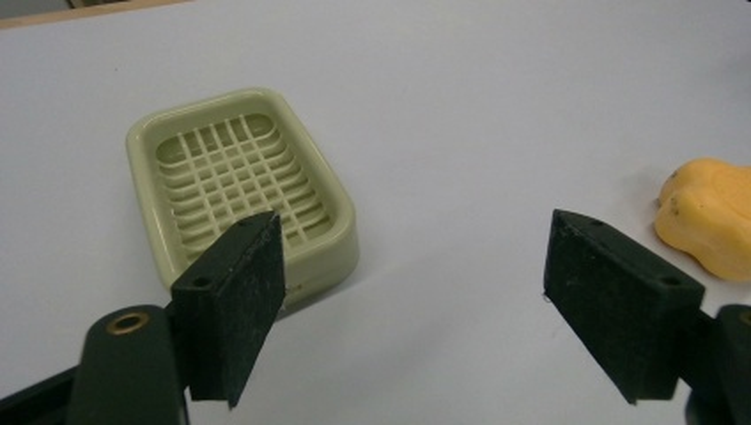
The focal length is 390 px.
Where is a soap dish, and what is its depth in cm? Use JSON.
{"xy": [240, 181], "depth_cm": 20.6}
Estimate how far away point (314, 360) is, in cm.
16.3
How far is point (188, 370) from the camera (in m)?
0.069
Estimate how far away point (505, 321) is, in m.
0.177
